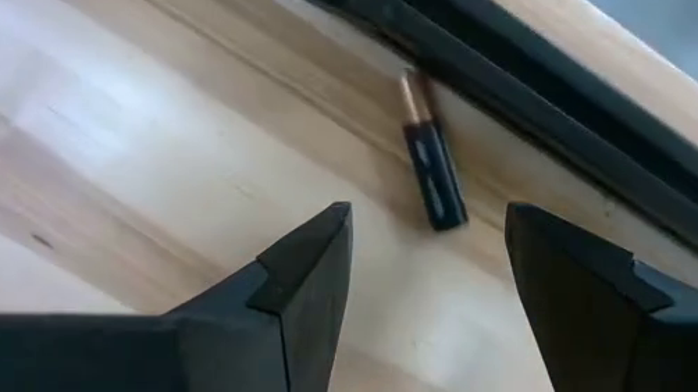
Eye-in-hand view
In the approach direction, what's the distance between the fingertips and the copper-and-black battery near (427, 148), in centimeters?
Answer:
2.0 cm
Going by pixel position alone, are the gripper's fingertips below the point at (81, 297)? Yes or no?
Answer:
No
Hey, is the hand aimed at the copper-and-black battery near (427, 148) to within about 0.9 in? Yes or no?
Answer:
Yes
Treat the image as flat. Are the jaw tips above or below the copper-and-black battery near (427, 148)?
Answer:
Below
